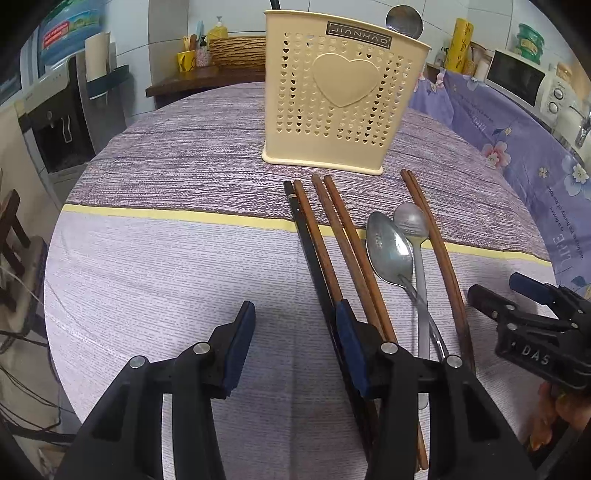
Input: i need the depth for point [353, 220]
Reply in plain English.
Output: About 18 cm.
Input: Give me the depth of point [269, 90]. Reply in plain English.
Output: 16 cm from the camera.
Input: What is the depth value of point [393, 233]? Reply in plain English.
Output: Approximately 15 cm.
